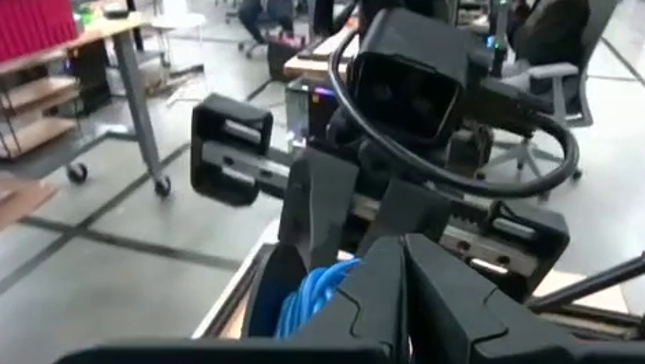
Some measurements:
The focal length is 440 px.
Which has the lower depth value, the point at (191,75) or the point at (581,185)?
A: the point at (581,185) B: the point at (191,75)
A

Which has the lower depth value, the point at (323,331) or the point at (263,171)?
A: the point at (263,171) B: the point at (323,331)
B

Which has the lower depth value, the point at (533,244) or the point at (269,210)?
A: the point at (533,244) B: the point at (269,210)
A

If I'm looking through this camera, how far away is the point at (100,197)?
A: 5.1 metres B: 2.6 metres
B

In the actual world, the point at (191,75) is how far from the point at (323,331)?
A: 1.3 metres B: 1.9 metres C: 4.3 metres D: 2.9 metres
C

